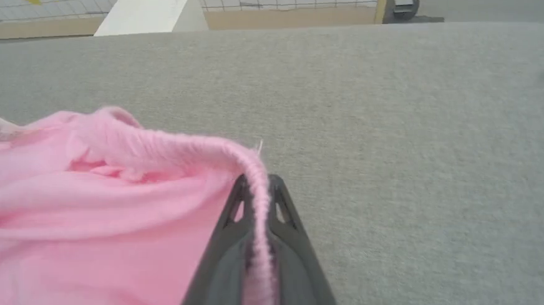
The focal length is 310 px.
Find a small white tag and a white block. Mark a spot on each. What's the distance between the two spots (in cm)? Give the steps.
Small white tag: at (0, 132), depth ≈ 19.2 cm
White block: at (150, 10), depth ≈ 77.0 cm
Offset in the image plane ≈ 35.7 cm
Depth offset = 77.0 - 19.2 = 57.8 cm
Distance = sqrt(offset in the image plane^2 + depth offset^2) = sqrt(35.7^2 + 57.8^2) = 67.9 cm
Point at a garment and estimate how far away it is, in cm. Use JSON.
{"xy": [25, 287], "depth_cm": 17.2}
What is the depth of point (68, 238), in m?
0.177
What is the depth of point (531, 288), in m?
0.154
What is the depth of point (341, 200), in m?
0.196
